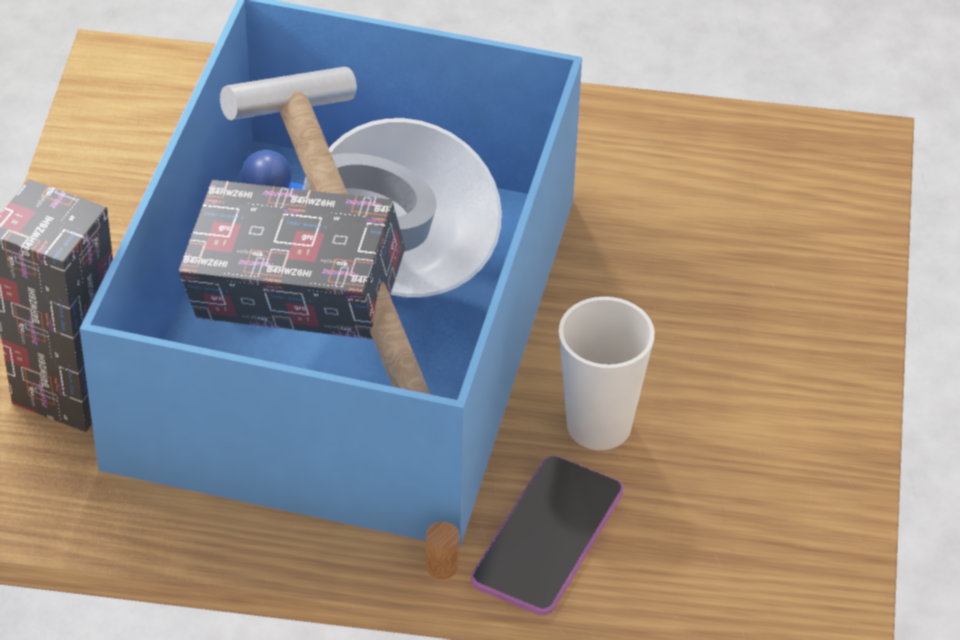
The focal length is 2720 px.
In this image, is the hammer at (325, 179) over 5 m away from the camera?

No

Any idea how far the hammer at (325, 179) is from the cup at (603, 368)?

Approx. 0.26 m

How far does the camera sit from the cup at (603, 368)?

Approx. 2.12 m

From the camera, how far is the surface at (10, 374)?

Approx. 2.20 m

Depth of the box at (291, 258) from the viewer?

Approx. 2.09 m

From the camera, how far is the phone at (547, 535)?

Approx. 2.14 m

